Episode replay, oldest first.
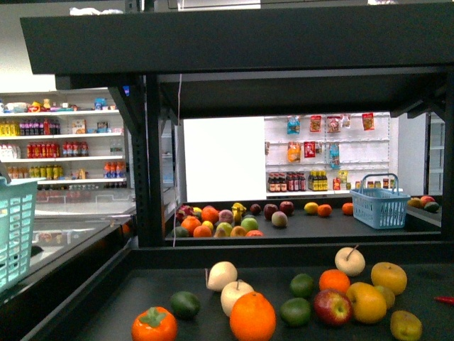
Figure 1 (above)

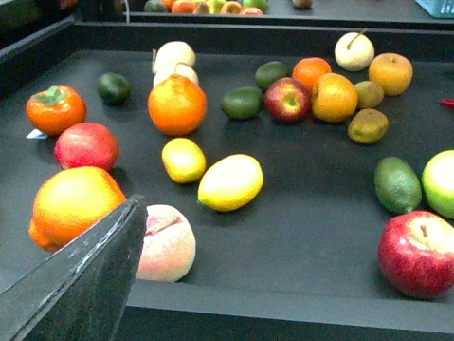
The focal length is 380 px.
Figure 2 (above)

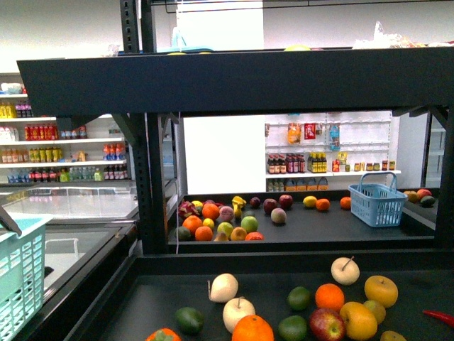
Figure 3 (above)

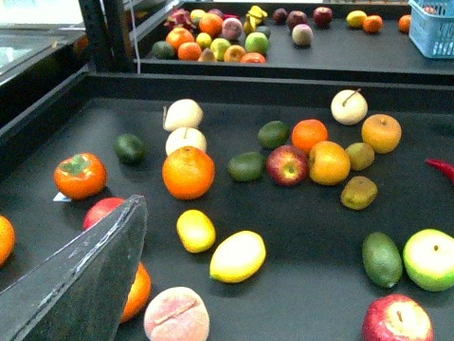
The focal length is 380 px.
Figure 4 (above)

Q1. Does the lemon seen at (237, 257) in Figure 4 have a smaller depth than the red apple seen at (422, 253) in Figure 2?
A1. nope

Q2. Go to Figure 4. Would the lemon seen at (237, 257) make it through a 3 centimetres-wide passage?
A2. nope

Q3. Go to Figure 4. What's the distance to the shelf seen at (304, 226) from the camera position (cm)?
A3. 67.4 centimetres

